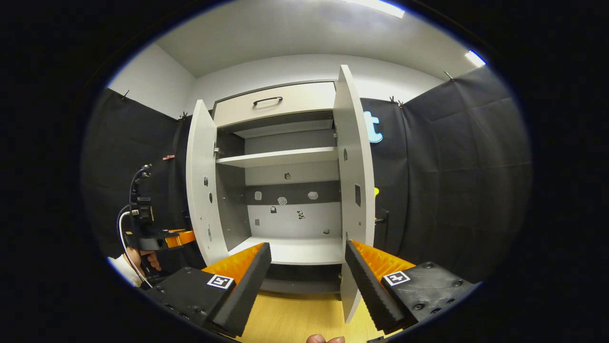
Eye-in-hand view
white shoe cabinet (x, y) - (280, 157)
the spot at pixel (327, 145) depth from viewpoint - 674 millimeters.
